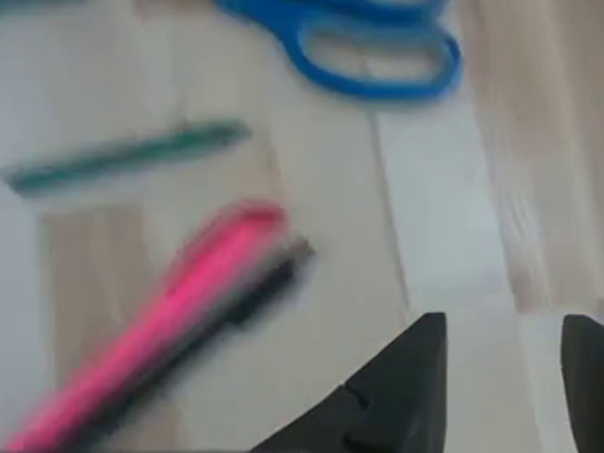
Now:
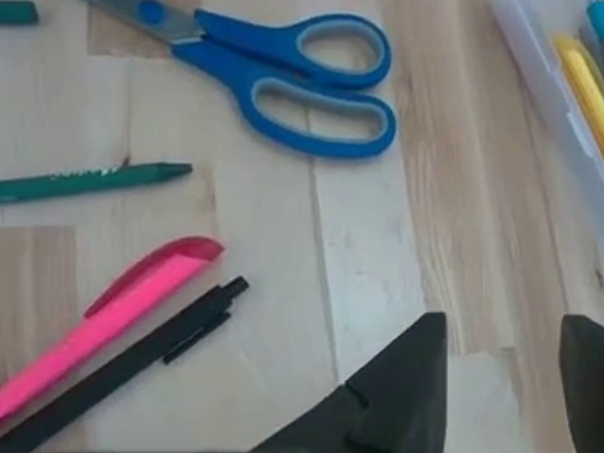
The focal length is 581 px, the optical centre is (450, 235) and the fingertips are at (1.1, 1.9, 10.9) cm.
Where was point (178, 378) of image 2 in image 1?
[255, 347]
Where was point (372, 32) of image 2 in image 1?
out of view
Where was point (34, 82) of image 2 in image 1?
[90, 57]
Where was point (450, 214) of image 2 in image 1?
[529, 151]
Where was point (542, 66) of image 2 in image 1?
out of view
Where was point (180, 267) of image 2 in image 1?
[246, 240]
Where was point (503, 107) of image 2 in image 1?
[589, 18]
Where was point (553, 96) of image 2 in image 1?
out of view
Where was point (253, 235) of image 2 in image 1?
[316, 197]
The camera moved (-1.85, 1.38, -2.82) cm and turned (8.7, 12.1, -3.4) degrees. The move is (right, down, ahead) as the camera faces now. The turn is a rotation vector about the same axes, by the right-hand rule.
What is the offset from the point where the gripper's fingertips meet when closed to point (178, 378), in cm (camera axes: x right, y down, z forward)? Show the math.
Same point in image 1: (255, 347)
Lens distortion: small
Corrected for the turn = (255, 347) rotated by (-8.7, -12.1, 3.4) degrees = (82, 442)
Shift in x = 82 - 178 = -96 px
Pixels from centre = 82 - 450 = -368 px
Depth = (focal length * move right - pixels from centre * move ahead) / shift = (581 * (-1.85) - (-368) * (-2.82)) / (-96) = (-1074.85 - 1037.76) / (-96) = -2112.61 / (-96) = 22.0 cm
Right of the camera = (x - centre x) * depth / focal length = (178 - 450) * 22.0 / 581 = -10.3 cm
Down from the camera = (y - centre y) * depth / focal length = (378 - 235) * 22.0 / 581 = 5.4 cm
Offset = (right, down, depth) - fingertips = (-10.3, 5.4, 22.0) - (1.1, 1.9, 10.9) = (-11.4, 3.5, 11.1) cm
Between the fingers? no
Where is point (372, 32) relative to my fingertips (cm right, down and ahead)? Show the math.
Same point in image 1: out of view, so can't triangulate
Depth by eye ~ 28.5 cm
Right of the camera = (x - centre x) * depth / focal length = (372 - 450) * 28.5 / 581 = -3.8 cm
Down from the camera = (y - centre y) * depth / focal length = (32 - 235) * 28.5 / 581 = -10.0 cm
Offset = (right, down, depth) - fingertips = (-3.8, -10.0, 28.5) - (1.1, 1.9, 10.9) = (-4.9, -11.9, 17.6) cm
Between the fingers? no
